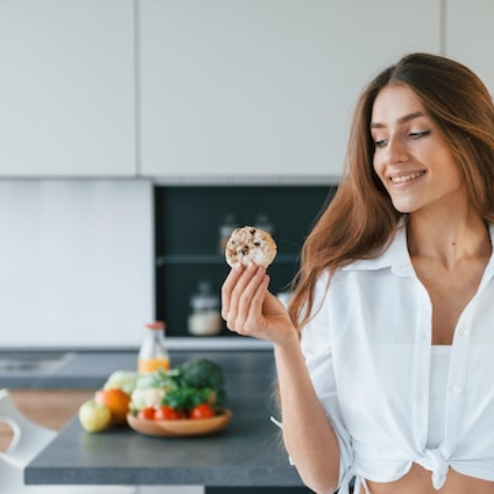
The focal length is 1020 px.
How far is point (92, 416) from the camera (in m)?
2.574
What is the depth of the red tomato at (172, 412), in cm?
250.6
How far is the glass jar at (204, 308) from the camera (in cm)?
419.9
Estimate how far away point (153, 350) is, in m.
3.082
